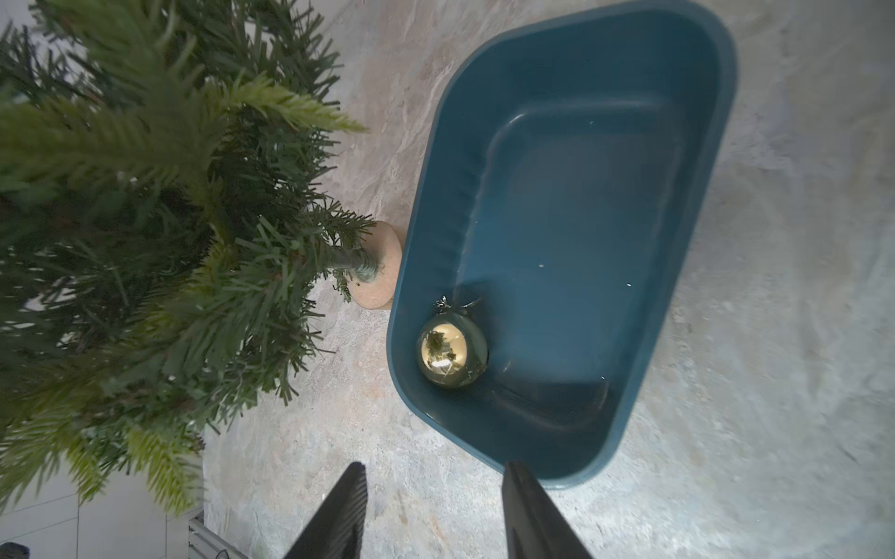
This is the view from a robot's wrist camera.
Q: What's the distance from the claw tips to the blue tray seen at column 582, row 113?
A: Measured at the fingertips, my distance to the blue tray seen at column 582, row 113 is 0.244 m.
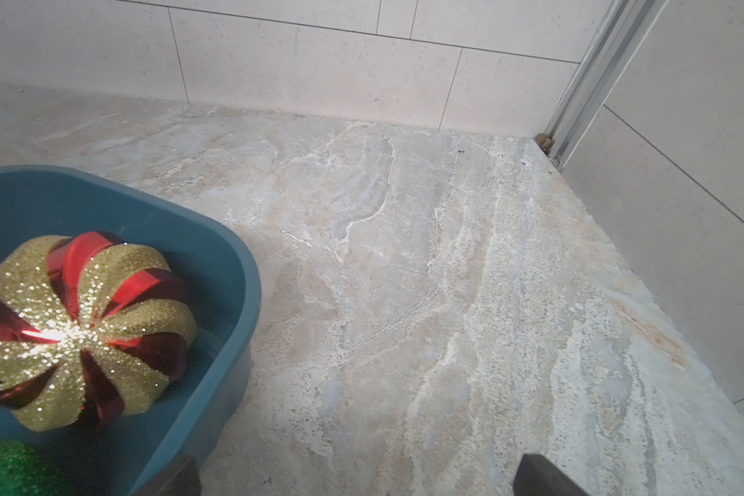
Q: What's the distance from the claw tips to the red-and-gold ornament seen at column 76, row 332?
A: Measured at the fingertips, my distance to the red-and-gold ornament seen at column 76, row 332 is 0.104 m.
